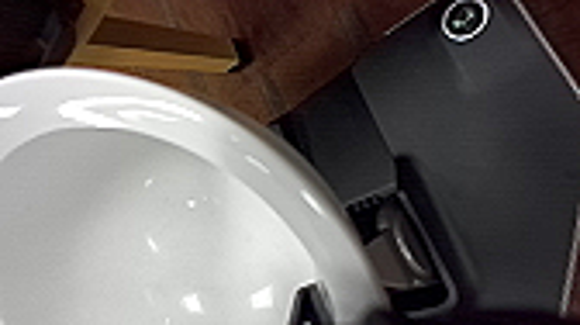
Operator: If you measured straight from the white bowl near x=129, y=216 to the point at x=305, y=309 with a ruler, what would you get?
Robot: 103 mm
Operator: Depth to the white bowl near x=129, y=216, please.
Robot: 159 mm
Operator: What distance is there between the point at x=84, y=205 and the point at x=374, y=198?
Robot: 462 mm
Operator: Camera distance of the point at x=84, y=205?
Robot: 157 mm
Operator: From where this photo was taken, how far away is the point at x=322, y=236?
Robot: 110 mm
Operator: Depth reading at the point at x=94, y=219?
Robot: 158 mm
